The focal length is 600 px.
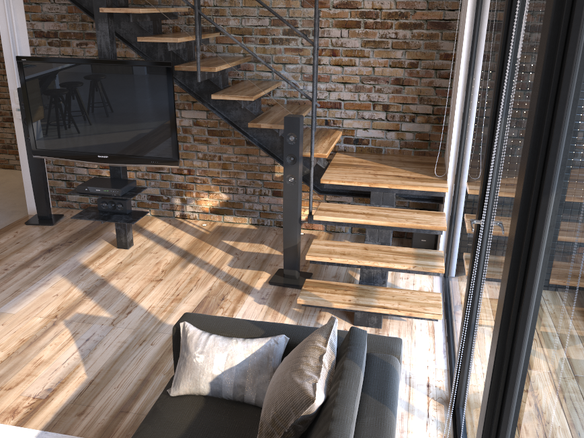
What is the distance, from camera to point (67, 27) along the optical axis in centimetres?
519

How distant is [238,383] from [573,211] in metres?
1.52

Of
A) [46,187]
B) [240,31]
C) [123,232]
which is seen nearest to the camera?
[240,31]

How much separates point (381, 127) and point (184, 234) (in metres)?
1.92

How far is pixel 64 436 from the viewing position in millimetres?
2738

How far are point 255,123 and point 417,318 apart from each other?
1731 mm

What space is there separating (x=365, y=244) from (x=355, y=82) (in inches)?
58.9

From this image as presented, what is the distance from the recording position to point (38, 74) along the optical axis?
171 inches

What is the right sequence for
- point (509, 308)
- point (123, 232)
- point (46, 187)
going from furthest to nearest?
point (46, 187), point (123, 232), point (509, 308)

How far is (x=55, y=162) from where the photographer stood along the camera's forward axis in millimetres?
5660

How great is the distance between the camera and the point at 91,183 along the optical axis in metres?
4.51

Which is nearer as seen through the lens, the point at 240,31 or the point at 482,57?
the point at 482,57

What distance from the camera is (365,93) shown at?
4.86 metres

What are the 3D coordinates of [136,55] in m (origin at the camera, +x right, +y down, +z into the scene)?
(-1.33, -1.40, 5.15)

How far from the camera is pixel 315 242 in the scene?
4084 mm

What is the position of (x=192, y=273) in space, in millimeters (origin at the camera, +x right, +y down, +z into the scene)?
(-748, 407, 4463)

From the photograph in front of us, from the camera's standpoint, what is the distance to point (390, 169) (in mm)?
4510

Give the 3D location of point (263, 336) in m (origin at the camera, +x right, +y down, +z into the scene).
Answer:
(-0.12, 0.50, 2.52)

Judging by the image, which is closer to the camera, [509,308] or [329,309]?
[509,308]

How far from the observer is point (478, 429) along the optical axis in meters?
1.93

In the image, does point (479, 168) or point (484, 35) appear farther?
point (484, 35)

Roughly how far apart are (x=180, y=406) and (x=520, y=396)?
135cm

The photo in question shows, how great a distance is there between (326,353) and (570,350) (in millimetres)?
1133
